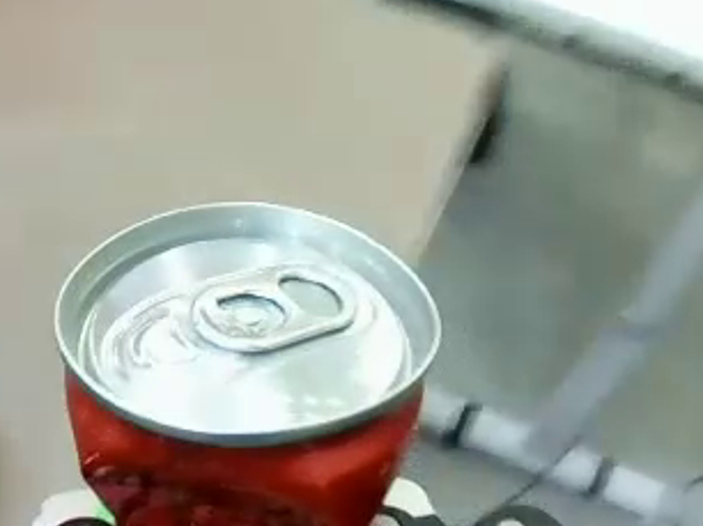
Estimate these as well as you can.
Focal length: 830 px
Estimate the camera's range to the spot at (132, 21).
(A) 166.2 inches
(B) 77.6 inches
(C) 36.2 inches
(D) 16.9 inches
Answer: (D)
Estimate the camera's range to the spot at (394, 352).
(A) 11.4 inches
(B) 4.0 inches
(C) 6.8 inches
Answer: (B)
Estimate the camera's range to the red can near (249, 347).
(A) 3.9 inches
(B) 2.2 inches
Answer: (A)
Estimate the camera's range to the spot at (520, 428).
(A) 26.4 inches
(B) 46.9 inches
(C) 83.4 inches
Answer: (B)
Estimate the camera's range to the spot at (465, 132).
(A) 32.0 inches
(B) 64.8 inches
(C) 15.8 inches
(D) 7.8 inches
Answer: (C)
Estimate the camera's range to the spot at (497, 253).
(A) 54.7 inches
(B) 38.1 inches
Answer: (A)
